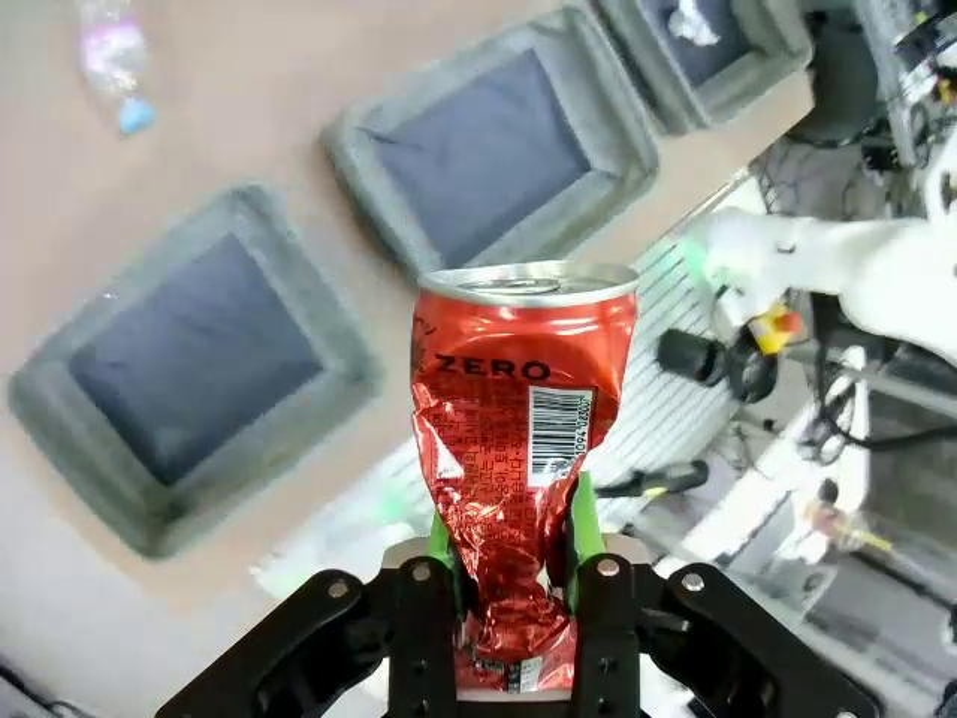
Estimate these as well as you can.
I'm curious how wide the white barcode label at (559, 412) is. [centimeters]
1.3 centimeters.
